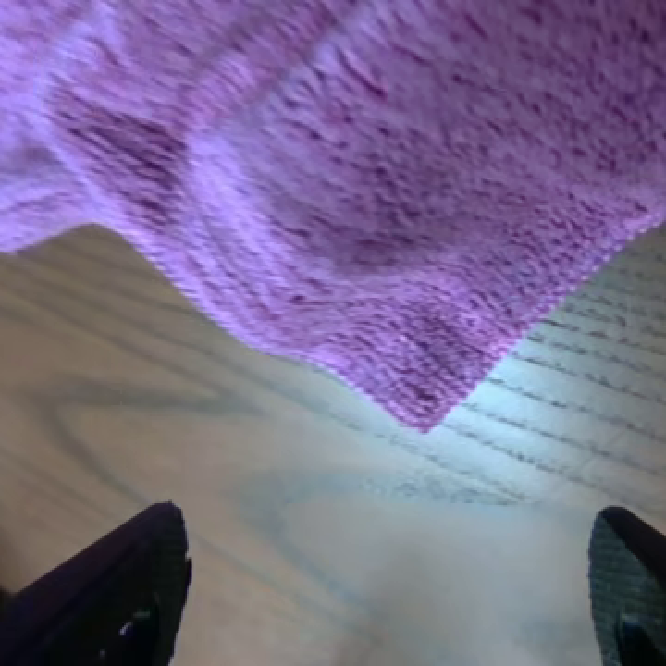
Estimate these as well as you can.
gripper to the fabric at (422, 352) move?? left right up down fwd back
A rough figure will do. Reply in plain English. The three-part move needed to put the fingertips on the fabric at (422, 352) is 1 cm to the right, 1 cm up and 5 cm forward.
